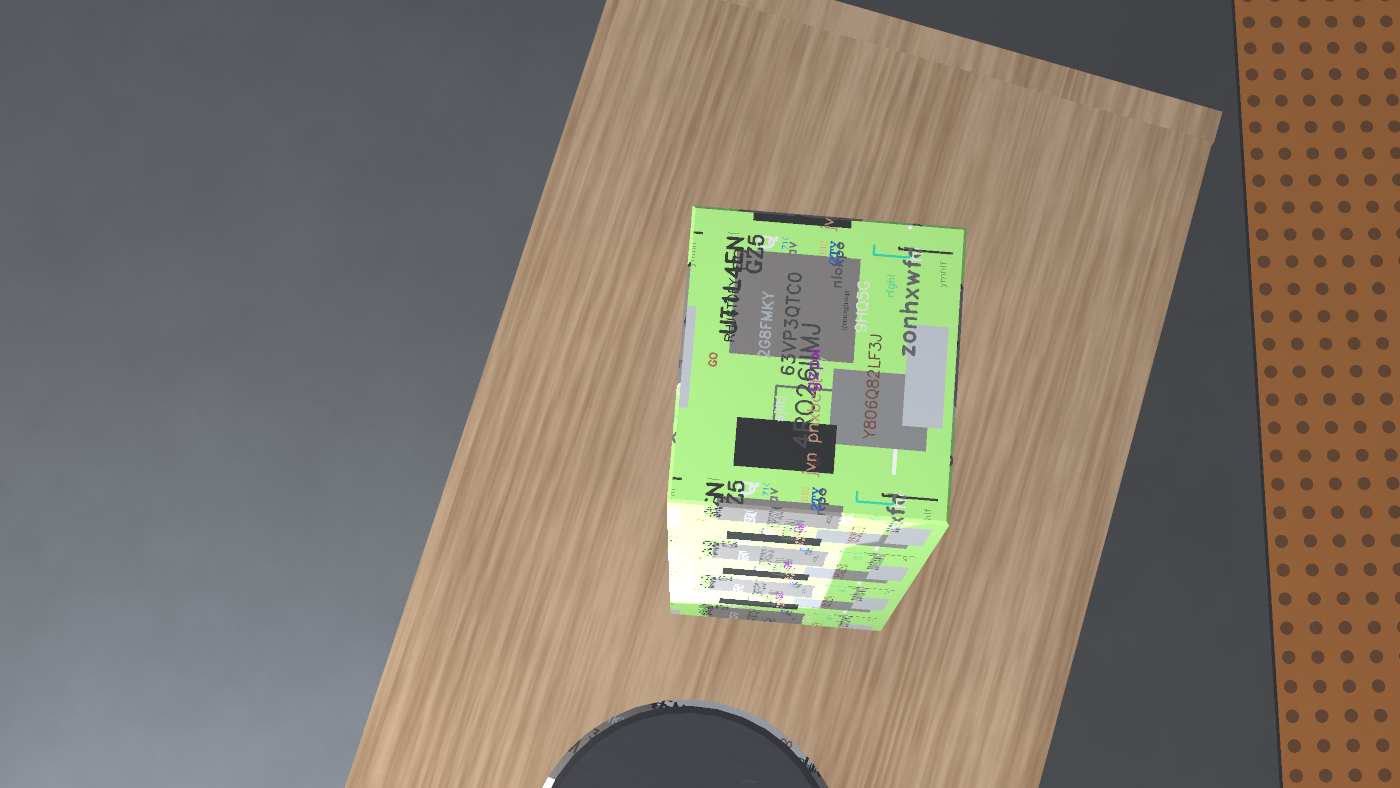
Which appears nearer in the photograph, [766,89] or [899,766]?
[899,766]

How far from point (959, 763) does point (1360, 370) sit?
4.589 feet

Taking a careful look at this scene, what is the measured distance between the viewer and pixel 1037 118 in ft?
2.603

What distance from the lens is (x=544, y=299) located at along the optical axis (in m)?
0.779

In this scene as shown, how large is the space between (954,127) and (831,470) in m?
0.257

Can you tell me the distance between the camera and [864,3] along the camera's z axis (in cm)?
114.8

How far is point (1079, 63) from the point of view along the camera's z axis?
114.2 centimetres

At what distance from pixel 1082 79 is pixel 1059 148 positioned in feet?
0.082

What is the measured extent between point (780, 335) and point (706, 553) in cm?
8.5

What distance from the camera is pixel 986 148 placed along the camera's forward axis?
31.15 inches

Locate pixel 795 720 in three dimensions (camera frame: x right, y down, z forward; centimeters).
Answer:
(3.0, 10.1, 75.0)

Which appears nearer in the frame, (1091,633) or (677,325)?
(677,325)

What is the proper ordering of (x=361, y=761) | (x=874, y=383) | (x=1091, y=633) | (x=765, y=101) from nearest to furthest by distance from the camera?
(x=874, y=383) < (x=361, y=761) < (x=765, y=101) < (x=1091, y=633)

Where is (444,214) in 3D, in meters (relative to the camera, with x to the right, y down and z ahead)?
(-0.119, -0.083, 1.123)

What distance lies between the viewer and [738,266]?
575 millimetres

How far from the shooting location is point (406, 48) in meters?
1.141

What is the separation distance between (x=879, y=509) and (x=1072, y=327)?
235 millimetres

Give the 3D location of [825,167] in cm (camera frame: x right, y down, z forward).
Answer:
(4.1, -7.4, 78.9)

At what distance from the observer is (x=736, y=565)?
0.649 meters

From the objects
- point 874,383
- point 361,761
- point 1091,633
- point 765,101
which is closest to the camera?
point 874,383

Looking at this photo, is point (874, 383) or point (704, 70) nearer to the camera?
point (874, 383)

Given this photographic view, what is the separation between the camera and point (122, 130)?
3.710 feet

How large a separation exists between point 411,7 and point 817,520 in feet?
2.084
